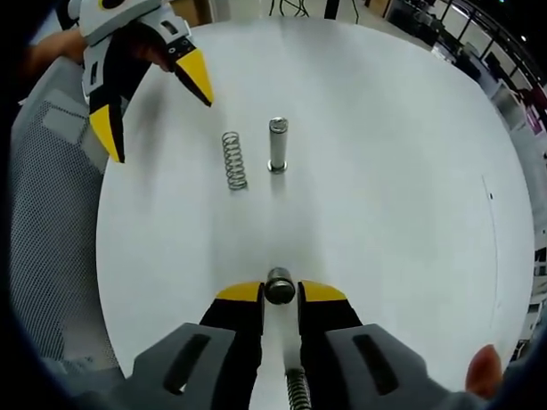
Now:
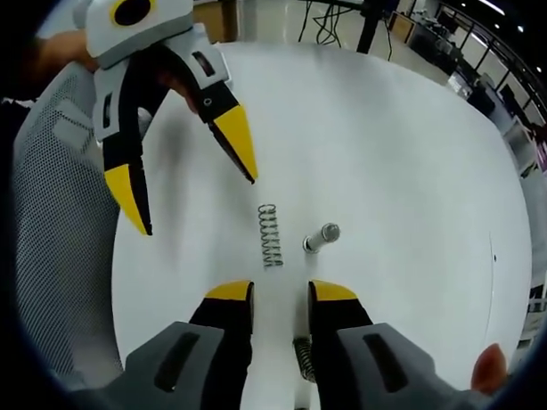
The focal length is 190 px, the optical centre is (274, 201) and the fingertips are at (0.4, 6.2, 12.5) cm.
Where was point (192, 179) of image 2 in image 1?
[167, 131]
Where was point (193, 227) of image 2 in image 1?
[166, 167]
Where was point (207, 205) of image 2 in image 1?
[178, 147]
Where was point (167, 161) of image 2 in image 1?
[145, 124]
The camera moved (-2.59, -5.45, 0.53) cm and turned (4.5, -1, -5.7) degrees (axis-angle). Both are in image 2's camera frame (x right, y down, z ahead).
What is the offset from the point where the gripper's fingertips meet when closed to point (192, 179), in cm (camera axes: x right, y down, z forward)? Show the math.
In image 1: (167, 131)
Lens distortion: too large to triangulate
Depth ≈ 18.0 cm
Right of the camera ≈ -8.3 cm
Down from the camera ≈ -2.3 cm
From the fingertips = (right, down, depth) − fingertips = (-8.3, -2.3, 18.0) − (0.4, 6.2, 12.5) = (-8.7, -8.5, 5.5) cm
If I closed now, would that point be between the fingertips? no
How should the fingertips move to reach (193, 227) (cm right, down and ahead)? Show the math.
In image 1: (166, 167)
Lens distortion: too large to triangulate
Depth ≈ 16.2 cm
Right of the camera ≈ -7.4 cm
Down from the camera ≈ 2.4 cm
From the fingertips = (right, down, depth) − fingertips = (-7.4, 2.4, 16.2) − (0.4, 6.2, 12.5) = (-7.8, -3.8, 3.7) cm
If I closed now, would that point be between the fingertips? no
